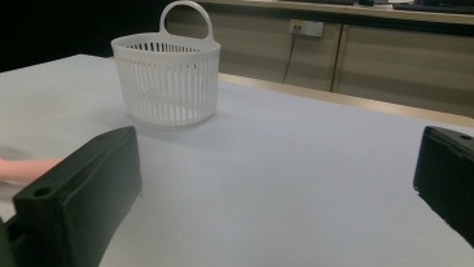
the basket est. width: 12.4cm.
farther from viewpoint the basket vs the pink brush located at (21, 171): The basket.
the basket located at (166, 62) to the pink brush located at (21, 171) straight line: 16.1cm.
